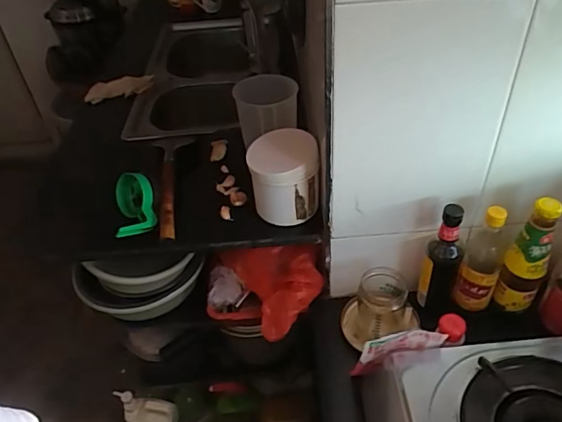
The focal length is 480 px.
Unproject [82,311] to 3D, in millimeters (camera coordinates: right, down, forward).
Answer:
(-640, 324, 1557)

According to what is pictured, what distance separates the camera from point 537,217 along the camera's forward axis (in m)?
0.708

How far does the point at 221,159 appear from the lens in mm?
987

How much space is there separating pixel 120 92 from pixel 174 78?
0.165 m

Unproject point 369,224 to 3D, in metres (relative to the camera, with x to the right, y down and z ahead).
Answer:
(0.151, 0.022, 0.811)

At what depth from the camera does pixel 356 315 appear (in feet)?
2.957

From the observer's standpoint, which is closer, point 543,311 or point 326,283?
point 543,311

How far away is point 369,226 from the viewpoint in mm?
814

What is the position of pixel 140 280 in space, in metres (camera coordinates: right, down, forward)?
(-0.267, 0.133, 0.915)

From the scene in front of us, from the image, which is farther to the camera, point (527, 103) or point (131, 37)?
point (131, 37)

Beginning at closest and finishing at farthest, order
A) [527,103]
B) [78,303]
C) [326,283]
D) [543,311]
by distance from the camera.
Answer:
[527,103], [543,311], [326,283], [78,303]

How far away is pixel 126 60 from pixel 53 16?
10.04 inches

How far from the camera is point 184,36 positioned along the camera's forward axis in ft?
4.722

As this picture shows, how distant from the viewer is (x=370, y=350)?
694 millimetres

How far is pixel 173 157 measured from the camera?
95.5cm

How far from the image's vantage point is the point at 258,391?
130.3cm

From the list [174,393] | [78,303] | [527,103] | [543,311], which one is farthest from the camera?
[78,303]

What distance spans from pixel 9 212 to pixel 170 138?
1.216 meters

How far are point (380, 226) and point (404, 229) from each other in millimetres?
42

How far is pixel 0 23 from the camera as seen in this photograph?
2.321 metres

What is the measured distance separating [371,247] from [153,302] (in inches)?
17.37

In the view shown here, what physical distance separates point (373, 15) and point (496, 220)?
364mm

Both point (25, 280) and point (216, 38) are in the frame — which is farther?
point (25, 280)
